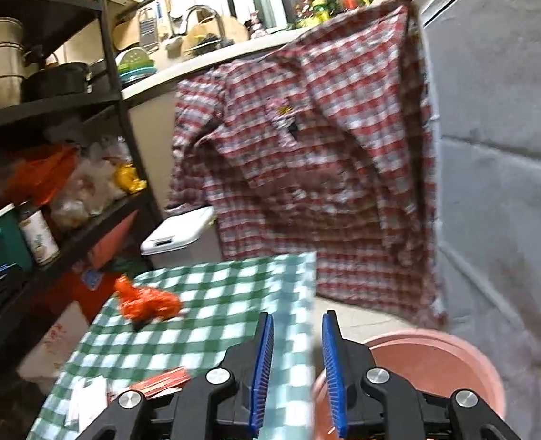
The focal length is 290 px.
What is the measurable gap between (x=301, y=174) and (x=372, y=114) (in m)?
0.287

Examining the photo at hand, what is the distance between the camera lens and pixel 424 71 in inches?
16.60

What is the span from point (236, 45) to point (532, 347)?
37.61 inches

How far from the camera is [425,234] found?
0.537 metres

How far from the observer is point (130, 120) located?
2.962 feet

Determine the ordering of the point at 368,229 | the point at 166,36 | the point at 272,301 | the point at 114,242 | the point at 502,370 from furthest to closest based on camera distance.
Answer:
the point at 166,36 → the point at 114,242 → the point at 368,229 → the point at 272,301 → the point at 502,370

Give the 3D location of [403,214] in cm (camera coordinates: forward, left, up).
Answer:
(54.6, -26.6, 1.5)

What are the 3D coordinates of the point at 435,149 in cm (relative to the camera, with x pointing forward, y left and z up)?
(43.2, -27.6, 12.8)

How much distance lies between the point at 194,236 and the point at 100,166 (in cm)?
46.4

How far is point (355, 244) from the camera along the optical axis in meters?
0.776

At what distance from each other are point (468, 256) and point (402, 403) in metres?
0.394

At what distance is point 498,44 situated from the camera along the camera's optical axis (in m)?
0.185

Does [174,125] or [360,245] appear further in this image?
[174,125]

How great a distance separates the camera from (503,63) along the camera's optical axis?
191 mm

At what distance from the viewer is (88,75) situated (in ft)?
2.508

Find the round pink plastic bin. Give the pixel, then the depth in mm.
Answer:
[449, 362], 325 mm

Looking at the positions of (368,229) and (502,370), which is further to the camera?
(368,229)

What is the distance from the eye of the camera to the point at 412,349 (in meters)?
0.365
